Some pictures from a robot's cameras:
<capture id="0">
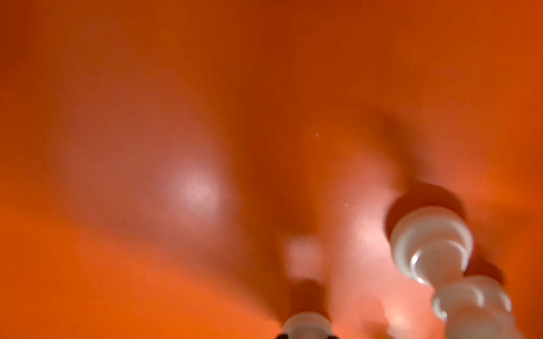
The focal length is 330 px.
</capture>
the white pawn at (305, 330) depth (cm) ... 9.8
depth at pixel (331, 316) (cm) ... 10.2
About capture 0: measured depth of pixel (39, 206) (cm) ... 9.1
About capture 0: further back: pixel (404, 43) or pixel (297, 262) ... pixel (297, 262)
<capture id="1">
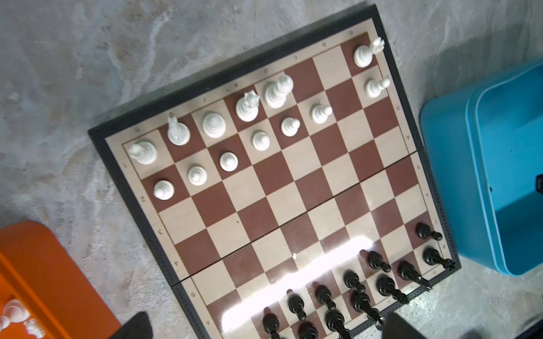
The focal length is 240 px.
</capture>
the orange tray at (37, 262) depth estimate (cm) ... 18.0
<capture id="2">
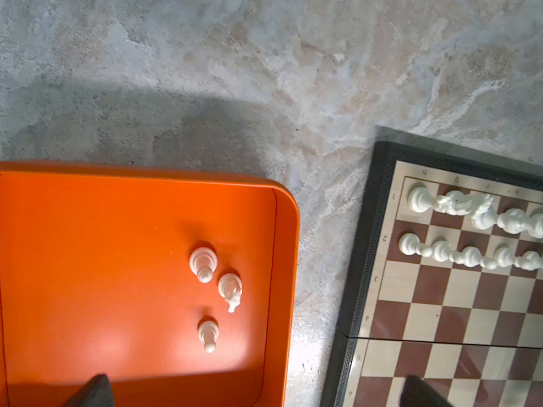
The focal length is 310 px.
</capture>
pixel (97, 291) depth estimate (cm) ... 20.9
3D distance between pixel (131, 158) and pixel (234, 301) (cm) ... 11.4
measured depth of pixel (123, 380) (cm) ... 22.2
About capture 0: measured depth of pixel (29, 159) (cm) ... 8.5
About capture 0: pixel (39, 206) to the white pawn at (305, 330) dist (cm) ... 7.7
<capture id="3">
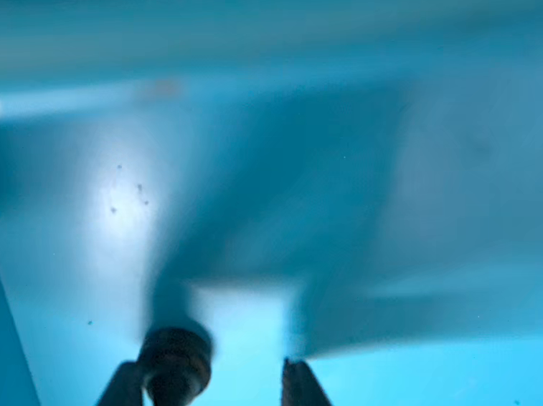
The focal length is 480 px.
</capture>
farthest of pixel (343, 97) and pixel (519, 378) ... pixel (519, 378)
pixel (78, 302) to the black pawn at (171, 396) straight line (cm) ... 2.6
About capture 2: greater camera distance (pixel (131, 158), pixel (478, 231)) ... pixel (478, 231)
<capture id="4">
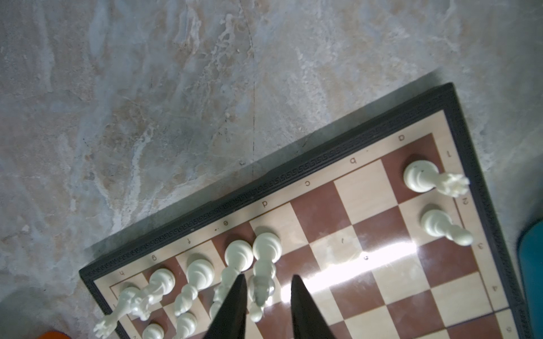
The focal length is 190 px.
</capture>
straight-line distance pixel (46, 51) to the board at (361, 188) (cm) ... 23.9
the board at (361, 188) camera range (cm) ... 12.3
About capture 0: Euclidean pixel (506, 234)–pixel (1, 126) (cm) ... 12.5
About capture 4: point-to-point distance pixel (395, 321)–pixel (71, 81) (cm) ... 28.6
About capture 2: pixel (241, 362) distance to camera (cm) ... 24.4
